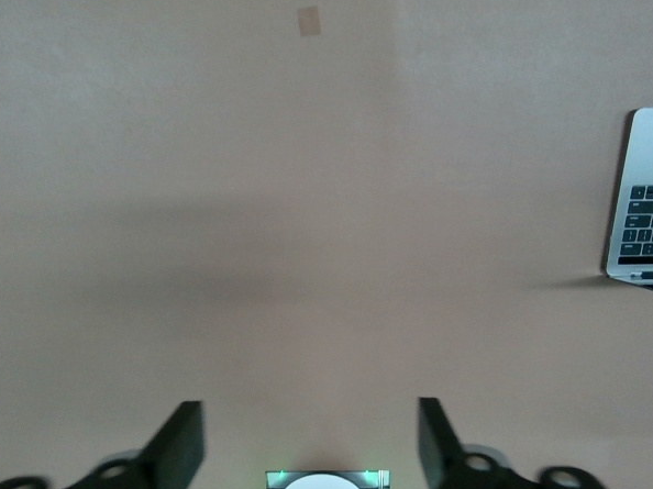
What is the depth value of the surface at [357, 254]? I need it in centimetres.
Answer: 55.9 centimetres.
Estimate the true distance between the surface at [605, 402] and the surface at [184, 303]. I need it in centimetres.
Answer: 62.3 centimetres.
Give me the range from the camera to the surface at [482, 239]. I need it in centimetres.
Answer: 54.6 centimetres.
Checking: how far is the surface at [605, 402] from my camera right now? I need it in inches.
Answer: 23.8 inches.
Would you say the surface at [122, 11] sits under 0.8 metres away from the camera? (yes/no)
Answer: Yes.
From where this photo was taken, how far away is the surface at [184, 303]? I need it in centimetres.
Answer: 58.8 centimetres.
